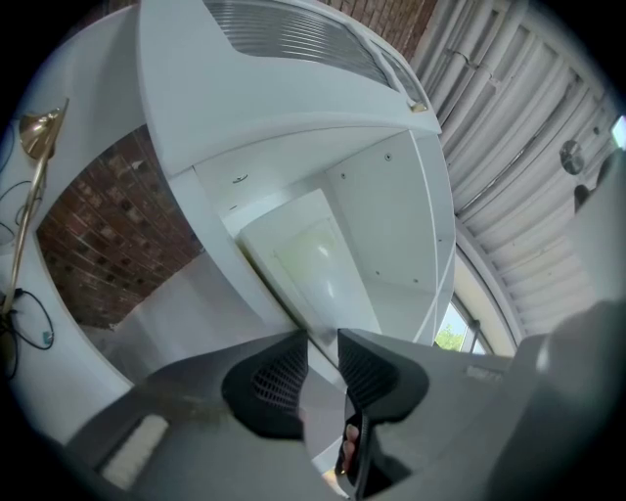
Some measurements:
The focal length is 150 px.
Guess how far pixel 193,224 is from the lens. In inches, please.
approx. 3 in
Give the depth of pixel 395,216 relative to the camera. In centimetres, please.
approx. 29 cm
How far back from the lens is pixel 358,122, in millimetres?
approx. 102 mm
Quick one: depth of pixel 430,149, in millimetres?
approx. 342 mm
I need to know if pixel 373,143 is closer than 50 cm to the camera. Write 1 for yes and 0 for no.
1
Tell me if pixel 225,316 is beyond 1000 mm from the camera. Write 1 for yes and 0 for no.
0
